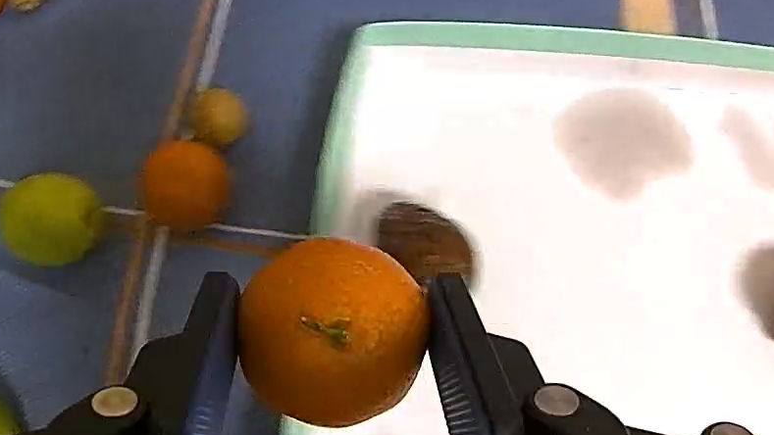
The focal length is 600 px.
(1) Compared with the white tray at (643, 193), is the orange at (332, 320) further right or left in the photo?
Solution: left
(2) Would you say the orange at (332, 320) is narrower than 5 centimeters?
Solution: Yes.
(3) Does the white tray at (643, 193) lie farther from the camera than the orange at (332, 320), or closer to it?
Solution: farther
